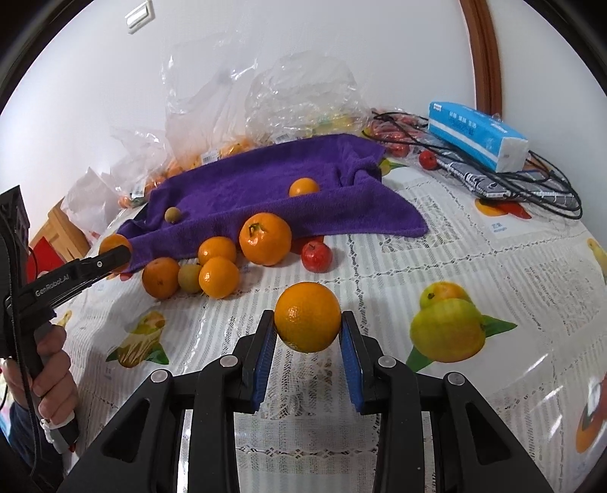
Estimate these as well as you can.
Give your best guess for how wide the small red fruit @ (x=317, y=255) is. Report lengths in m. Use a full sentence. -> The small red fruit @ (x=317, y=255) is roughly 0.024 meters across.
Please estimate how far the small red fruit @ (x=317, y=255) lies from the blue tissue pack @ (x=481, y=135). Report lengths in m. Use a full sentence. -> The vector from the small red fruit @ (x=317, y=255) to the blue tissue pack @ (x=481, y=135) has a length of 0.275 meters.
Is the towel or is the small red fruit @ (x=317, y=255) the farther one from the camera? Use a full sentence. -> Out of the towel and the small red fruit @ (x=317, y=255), the one further from the camera is the towel.
